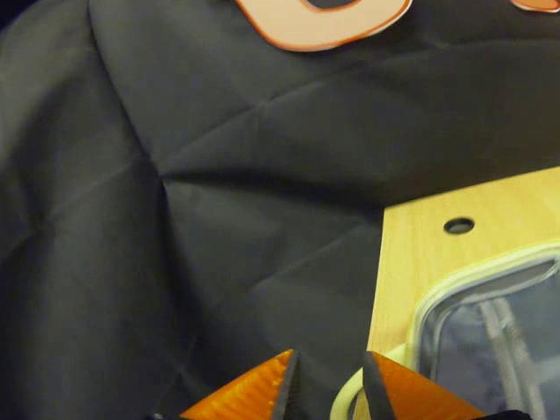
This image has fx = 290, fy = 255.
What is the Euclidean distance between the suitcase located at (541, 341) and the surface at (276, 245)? 0.547 metres
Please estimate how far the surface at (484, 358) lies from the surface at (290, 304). 0.510 metres
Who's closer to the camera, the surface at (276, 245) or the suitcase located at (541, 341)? The suitcase located at (541, 341)
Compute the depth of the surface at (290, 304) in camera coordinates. 0.640 metres
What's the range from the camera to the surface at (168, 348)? 0.473 metres
